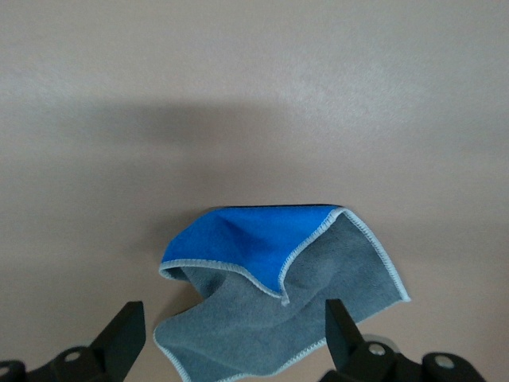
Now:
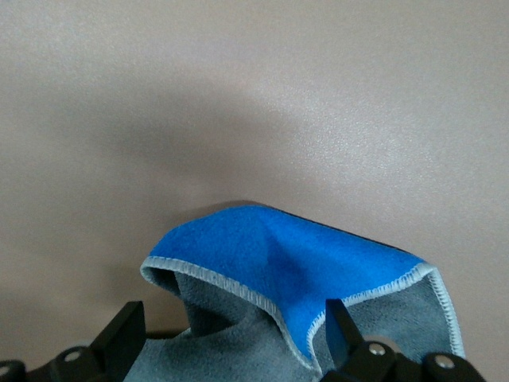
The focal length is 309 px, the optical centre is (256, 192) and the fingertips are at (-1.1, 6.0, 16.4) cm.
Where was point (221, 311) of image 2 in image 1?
[214, 281]
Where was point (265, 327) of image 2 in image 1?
[241, 281]
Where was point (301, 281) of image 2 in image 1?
[263, 246]
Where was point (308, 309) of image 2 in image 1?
[274, 262]
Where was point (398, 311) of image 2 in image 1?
[333, 244]
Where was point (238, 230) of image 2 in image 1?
[207, 229]
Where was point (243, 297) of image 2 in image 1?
[220, 268]
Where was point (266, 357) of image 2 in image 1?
[250, 299]
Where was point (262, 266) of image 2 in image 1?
[227, 246]
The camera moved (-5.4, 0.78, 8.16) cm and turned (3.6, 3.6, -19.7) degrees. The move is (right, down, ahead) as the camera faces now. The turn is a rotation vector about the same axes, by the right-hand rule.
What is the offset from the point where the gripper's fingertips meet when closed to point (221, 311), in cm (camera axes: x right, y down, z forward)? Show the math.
Match in image 1: (214, 281)
Lens distortion: small
With the camera's turn undone = (214, 281) rotated by (-3.6, -3.6, 19.7) degrees = (161, 280)
Shift in x = 161 − 221 = -60 px
Pixels from centre = 161 − 256 = -95 px
Depth = (focal length × move right − pixels from centre × move ahead) / shift = (309 × (-5.4) − (-95) × 8.16) / (-60) = (-1668.6 − (-775.2)) / (-60) = -893.4 / (-60) = 14.9 cm
Right of the camera = (x − centre x) × depth / focal length = (221 − 256) × 14.9 / 309 = -1.7 cm
Down from the camera = (y − centre y) × depth / focal length = (311 − 192) × 14.9 / 309 = 5.7 cm
Offset = (right, down, depth) − fingertips = (-1.7, 5.7, 14.9) − (-1.1, 6.0, 16.4) = (-0.6, -0.3, -1.5) cm
Would closing now pinch that exact spot? yes
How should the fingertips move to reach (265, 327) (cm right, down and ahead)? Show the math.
Match in image 1: (241, 281)
Lens distortion: small
With the camera's turn undone = (241, 281) rotated by (-3.6, -3.6, 19.7) degrees = (188, 289)
Shift in x = 188 − 265 = -77 px
Pixels from centre = 188 − 256 = -68 px
Depth = (focal length × move right − pixels from centre × move ahead) / shift = (309 × (-5.4) − (-68) × 8.16) / (-77) = (-1668.6 − (-554.88)) / (-77) = -1113.72 / (-77) = 14.5 cm
Right of the camera = (x − centre x) × depth / focal length = (265 − 256) × 14.5 / 309 = 0.4 cm
Down from the camera = (y − centre y) × depth / focal length = (327 − 192) × 14.5 / 309 = 6.3 cm
Offset = (right, down, depth) − fingertips = (0.4, 6.3, 14.5) − (-1.1, 6.0, 16.4) = (1.5, 0.3, -1.9) cm
Would closing now pinch that exact spot? yes
